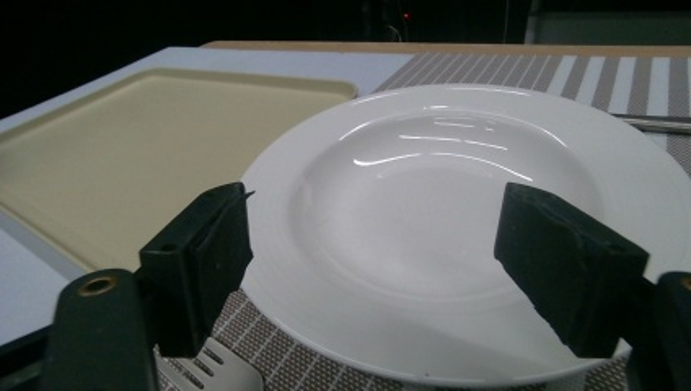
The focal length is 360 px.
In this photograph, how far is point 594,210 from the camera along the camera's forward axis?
16.1cm

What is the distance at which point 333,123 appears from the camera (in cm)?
24.8

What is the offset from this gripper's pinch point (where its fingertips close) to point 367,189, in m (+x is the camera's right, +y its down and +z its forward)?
(0.005, -0.010, 0.112)

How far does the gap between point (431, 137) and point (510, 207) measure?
6.22 inches

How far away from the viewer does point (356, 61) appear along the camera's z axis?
431mm

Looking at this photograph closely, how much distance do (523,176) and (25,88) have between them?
0.97 meters

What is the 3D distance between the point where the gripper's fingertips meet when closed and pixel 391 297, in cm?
5.4

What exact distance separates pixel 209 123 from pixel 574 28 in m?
1.35

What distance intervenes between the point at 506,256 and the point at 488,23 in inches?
55.05

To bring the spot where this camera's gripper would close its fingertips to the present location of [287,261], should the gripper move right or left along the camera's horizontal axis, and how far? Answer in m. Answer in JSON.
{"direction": "left", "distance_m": 0.035}

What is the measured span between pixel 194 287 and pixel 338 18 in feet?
5.13

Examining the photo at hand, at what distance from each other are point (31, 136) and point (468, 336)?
0.51 meters

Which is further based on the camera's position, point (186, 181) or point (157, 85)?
point (157, 85)

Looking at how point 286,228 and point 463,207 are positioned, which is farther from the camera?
point 463,207

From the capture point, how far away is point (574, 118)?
202 millimetres

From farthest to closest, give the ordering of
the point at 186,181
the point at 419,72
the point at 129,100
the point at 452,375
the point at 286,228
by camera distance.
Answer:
the point at 129,100 → the point at 419,72 → the point at 186,181 → the point at 286,228 → the point at 452,375

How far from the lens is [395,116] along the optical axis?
9.75 inches

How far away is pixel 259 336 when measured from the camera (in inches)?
6.52

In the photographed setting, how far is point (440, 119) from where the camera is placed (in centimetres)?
24.2

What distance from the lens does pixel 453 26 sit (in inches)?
52.07

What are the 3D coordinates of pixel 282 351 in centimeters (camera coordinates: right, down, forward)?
(-2.8, 7.0, 15.8)

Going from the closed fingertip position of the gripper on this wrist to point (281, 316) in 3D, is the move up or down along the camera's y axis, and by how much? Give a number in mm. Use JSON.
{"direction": "down", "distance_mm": 38}

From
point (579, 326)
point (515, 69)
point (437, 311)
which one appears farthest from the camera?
point (515, 69)

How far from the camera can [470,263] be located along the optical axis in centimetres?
17.0

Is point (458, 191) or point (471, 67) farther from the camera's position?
point (471, 67)

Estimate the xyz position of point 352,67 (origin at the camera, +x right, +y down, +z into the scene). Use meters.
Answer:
(0.009, -0.150, 0.417)

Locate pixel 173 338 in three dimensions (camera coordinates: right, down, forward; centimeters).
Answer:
(-3.4, 2.8, 6.9)
